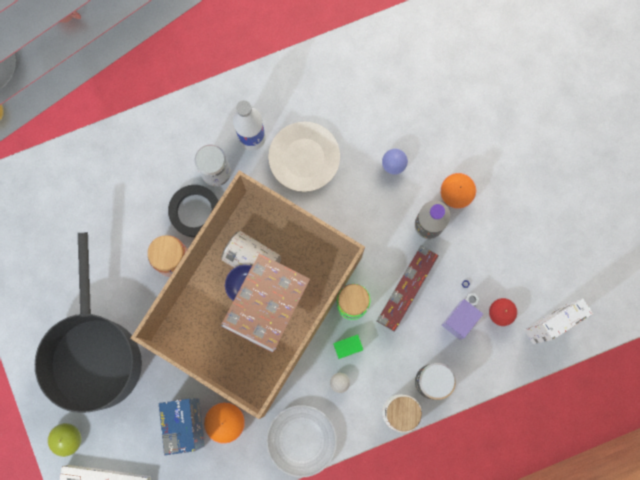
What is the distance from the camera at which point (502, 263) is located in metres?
2.09

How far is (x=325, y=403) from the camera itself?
2045 millimetres

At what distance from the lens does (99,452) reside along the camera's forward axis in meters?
2.03

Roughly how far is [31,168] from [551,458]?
5.562 ft

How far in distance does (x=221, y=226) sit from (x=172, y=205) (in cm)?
11.8

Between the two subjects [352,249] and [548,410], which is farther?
[548,410]

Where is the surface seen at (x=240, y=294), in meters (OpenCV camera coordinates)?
(-0.161, 0.111, 1.948)

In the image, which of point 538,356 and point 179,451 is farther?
point 538,356

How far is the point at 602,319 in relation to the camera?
81.49 inches

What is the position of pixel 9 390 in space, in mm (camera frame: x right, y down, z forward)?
(-926, 449, 2862)

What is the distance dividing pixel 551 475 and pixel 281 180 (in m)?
1.21

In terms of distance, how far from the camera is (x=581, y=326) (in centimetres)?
206.8

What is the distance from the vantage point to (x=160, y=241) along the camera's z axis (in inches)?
78.28

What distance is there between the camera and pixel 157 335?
6.776 ft

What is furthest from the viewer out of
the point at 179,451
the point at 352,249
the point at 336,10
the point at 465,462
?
the point at 336,10

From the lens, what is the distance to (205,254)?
2084 mm

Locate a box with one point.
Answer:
(407, 288)

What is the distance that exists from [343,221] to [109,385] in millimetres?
614
